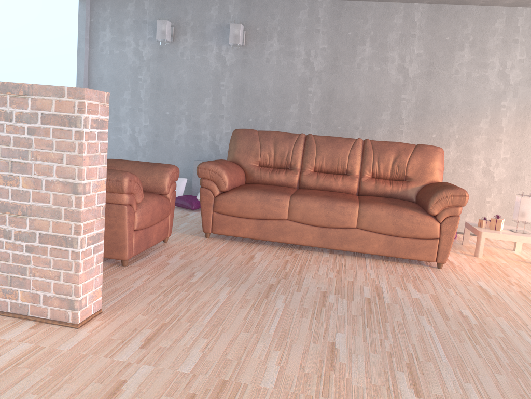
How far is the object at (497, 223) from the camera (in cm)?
426.5
